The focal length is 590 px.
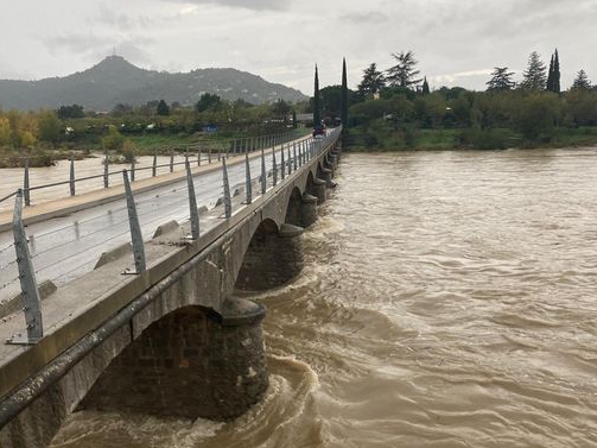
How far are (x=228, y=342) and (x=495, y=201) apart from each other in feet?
79.6

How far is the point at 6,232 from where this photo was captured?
9.71m

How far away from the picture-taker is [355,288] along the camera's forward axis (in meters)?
15.2

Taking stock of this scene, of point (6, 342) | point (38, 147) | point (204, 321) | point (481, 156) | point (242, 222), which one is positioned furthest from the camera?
point (38, 147)

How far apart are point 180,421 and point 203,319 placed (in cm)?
160

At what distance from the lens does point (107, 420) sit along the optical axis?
8.77 m

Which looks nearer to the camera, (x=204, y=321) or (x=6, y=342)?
(x=6, y=342)

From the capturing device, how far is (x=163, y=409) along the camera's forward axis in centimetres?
859

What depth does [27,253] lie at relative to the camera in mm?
3981

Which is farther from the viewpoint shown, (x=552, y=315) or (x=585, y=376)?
(x=552, y=315)

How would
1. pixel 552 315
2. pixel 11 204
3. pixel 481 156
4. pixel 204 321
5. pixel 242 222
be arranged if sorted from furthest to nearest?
1. pixel 481 156
2. pixel 11 204
3. pixel 552 315
4. pixel 242 222
5. pixel 204 321

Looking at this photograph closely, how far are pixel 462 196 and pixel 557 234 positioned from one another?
1089 centimetres

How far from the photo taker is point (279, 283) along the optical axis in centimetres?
1579

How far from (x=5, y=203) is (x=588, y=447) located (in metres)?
15.9

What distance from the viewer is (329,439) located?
8.25 metres

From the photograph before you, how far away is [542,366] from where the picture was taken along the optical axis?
10.1 metres

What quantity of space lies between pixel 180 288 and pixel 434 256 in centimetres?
1283

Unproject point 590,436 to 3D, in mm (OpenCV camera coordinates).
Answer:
(3986, 2901, 8081)

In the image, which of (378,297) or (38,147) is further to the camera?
(38,147)

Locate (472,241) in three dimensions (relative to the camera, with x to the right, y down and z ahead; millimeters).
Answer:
(5999, 613, 20279)

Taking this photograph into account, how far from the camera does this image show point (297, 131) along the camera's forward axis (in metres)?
60.4

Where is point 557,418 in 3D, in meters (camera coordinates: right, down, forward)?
(3.72, 2.80, 8.51)

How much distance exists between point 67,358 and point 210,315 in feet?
13.4
